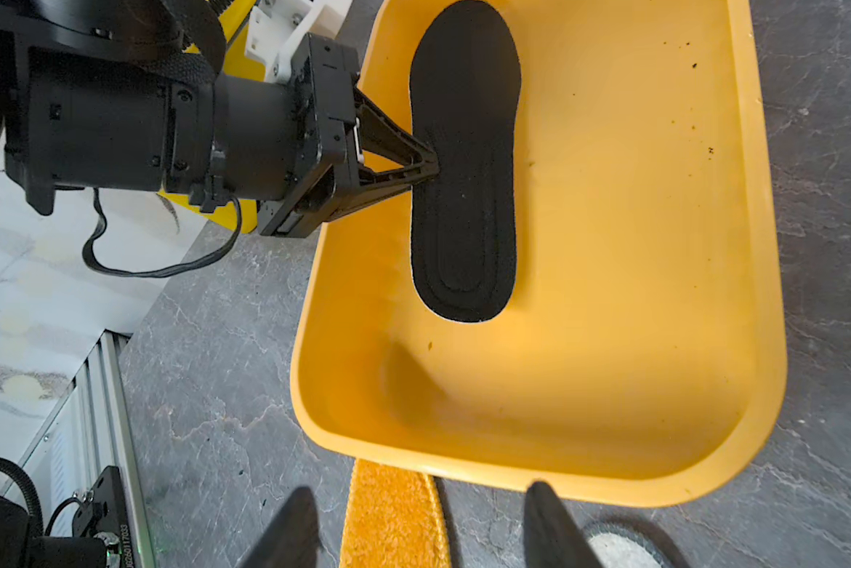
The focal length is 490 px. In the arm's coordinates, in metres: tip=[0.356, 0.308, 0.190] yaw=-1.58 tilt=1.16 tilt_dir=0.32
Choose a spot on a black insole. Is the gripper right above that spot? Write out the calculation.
Black insole: pixel (466, 73)
Going straight down, the gripper lands at: (655, 558)
Gap right in the image ≈ -0.052 m
Gap up in the image ≈ 0.290 m
Image right, in the arm's axes = (cos(yaw), sin(yaw)) = (cos(-1.58), sin(-1.58)) = (-0.009, -1.000)
Image up, in the arm's axes = (-sin(yaw), cos(yaw)) = (1.000, -0.009)
Move = gap right * image right + gap up * image up = -0.052 * (-0.009, -1.000) + 0.290 * (1.000, -0.009) = (0.290, 0.049) m
Goal = tip + move = (0.356, 0.308) + (0.290, 0.049) = (0.646, 0.357) m
Length of the move = sqrt(0.290^2 + 0.049^2) = 0.294 m
Lined up (within 0.02 m)? 0.294 >= 0.02, so no
